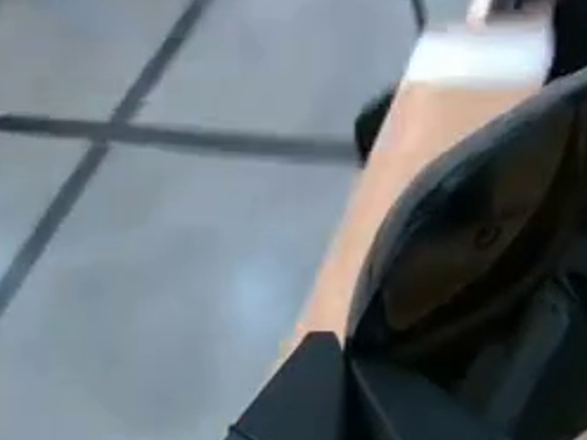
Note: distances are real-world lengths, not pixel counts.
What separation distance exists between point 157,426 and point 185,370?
0.12m

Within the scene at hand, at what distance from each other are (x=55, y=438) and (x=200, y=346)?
33.8cm

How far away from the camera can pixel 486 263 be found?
0.12 metres

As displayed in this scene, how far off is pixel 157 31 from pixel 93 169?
0.53m

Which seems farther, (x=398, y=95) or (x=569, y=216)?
(x=398, y=95)

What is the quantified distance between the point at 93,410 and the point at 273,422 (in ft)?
5.01

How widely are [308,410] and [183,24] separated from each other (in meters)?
2.27

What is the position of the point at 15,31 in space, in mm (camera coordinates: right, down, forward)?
(-918, -620, 2530)

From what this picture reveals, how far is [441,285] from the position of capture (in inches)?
4.52

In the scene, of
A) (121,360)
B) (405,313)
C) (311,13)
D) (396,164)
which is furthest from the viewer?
(311,13)

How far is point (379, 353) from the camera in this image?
100 millimetres

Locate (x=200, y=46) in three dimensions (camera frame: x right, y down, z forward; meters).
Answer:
(-0.261, -0.484, 2.153)

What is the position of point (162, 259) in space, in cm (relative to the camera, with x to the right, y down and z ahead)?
(-29.1, 8.7, 169.7)

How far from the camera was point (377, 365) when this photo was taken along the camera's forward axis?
0.308ft

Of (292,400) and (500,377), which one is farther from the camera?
(500,377)

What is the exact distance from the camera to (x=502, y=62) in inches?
14.76

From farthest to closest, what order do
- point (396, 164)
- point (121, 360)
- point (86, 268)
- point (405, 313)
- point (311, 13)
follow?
point (311, 13) → point (86, 268) → point (121, 360) → point (396, 164) → point (405, 313)

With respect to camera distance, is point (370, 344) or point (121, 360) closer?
point (370, 344)

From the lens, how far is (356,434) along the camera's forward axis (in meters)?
0.09

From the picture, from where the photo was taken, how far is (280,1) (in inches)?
85.19

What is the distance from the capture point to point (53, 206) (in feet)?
6.31

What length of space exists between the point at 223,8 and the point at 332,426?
7.390 feet

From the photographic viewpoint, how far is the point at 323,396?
8.3 cm
